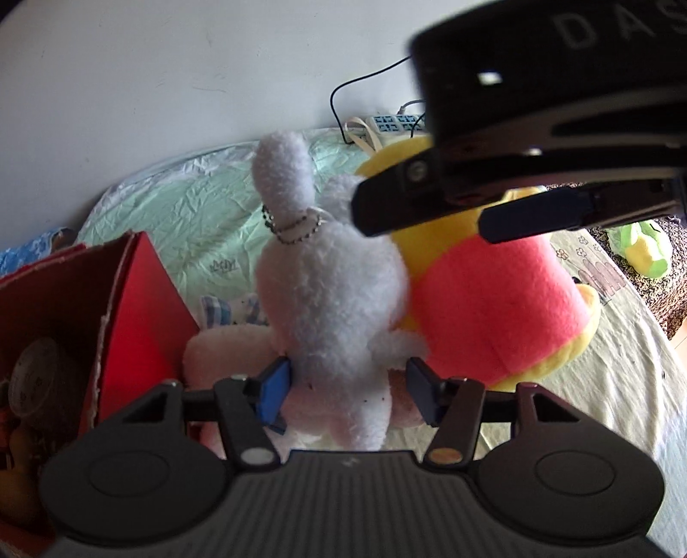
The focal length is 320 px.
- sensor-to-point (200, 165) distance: 45.7 cm
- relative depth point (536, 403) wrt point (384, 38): -34.4 cm
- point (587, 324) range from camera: 13.3 cm
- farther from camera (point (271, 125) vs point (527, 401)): Point (271, 125)
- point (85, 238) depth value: 34.9 cm
